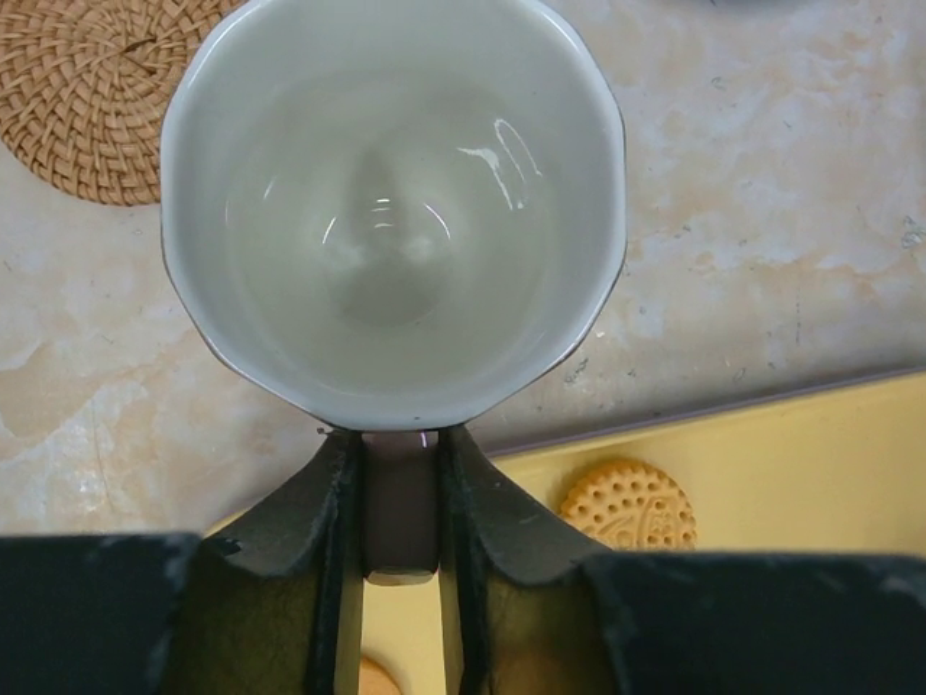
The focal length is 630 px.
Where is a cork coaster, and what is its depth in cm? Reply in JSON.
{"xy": [78, 61], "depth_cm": 20.6}
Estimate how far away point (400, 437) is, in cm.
11.9
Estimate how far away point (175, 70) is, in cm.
20.9
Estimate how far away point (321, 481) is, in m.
0.101
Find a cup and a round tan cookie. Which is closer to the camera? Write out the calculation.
Cup: at (394, 152), depth ≈ 13.6 cm
Round tan cookie: at (628, 506), depth ≈ 20.7 cm
Depths: 13.6 < 20.7
Closer: cup
